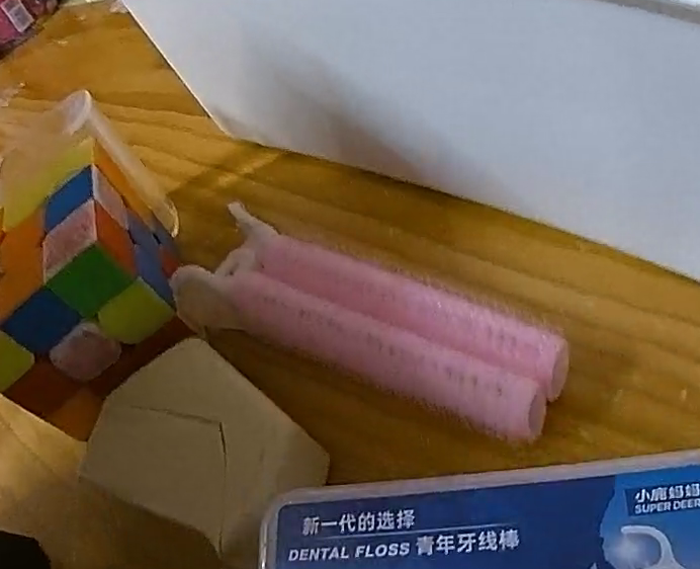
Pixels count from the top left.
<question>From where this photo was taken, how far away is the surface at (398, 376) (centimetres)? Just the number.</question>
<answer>13.2</answer>
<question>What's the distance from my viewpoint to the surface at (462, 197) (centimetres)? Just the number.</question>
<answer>17.5</answer>
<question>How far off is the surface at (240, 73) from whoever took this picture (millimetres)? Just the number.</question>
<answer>185</answer>
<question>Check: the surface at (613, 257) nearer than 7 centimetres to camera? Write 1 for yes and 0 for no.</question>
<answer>0</answer>
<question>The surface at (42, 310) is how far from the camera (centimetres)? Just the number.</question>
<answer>14.5</answer>
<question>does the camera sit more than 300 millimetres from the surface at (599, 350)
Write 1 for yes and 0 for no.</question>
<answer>0</answer>
